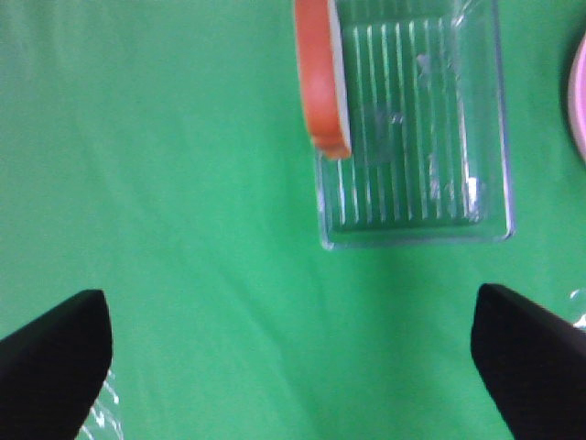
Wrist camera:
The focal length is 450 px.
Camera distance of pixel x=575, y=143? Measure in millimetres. 352 millimetres
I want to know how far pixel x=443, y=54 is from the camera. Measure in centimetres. 35.8 centimetres
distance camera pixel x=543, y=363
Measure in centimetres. 9.1 centimetres
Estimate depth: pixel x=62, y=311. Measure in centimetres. 10.4 centimetres
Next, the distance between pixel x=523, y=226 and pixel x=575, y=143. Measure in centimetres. 7.5 centimetres
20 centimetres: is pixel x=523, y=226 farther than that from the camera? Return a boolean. True
